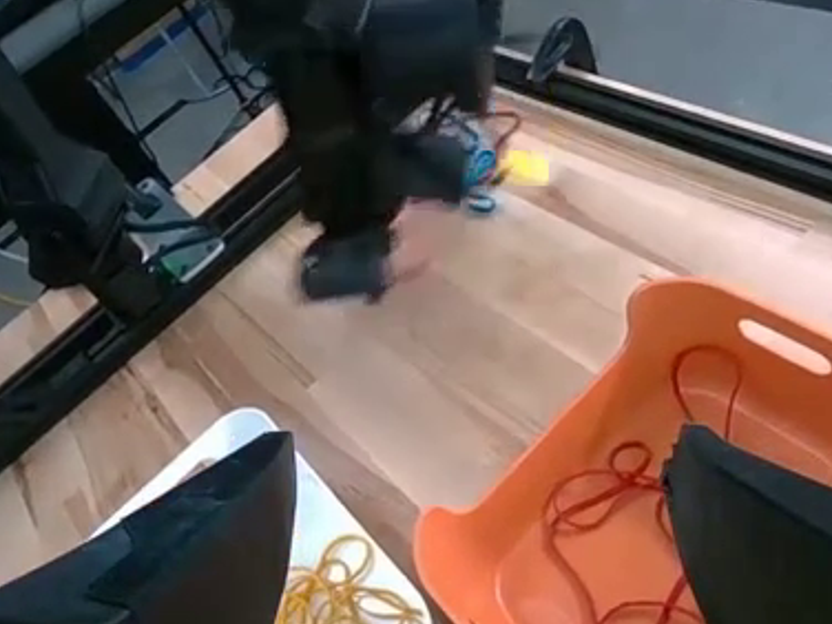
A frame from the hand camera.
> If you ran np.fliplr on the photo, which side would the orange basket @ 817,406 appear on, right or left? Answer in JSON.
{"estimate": "left"}
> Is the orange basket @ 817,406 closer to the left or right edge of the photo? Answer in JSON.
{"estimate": "right"}
